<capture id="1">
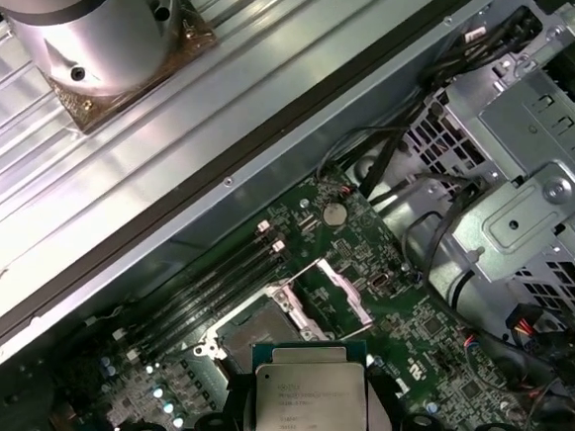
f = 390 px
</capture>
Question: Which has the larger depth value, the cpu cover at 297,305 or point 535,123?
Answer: the cpu cover at 297,305

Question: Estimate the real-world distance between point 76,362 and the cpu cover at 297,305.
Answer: 194 millimetres

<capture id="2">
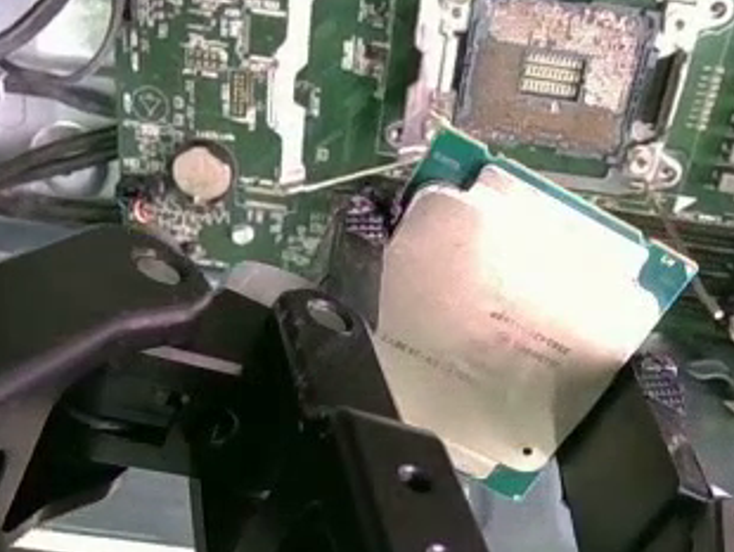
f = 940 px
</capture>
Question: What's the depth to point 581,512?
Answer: 142 millimetres

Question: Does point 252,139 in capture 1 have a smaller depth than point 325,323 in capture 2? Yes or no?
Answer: no

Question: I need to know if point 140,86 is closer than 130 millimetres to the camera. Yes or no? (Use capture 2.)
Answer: no

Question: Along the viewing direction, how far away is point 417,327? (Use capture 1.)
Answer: 324 millimetres

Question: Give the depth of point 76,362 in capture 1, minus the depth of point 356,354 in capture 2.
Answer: 213 millimetres

